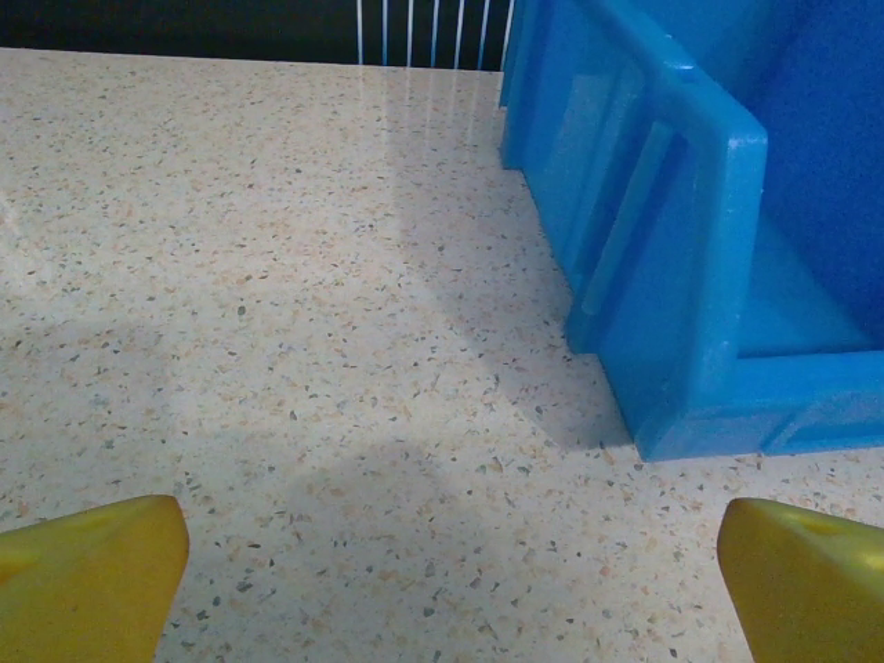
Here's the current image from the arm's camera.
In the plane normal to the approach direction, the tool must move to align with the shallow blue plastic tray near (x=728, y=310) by 6.9 centimetres to the right and 1.7 centimetres up.
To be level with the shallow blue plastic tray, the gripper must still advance 5.5 centimetres.
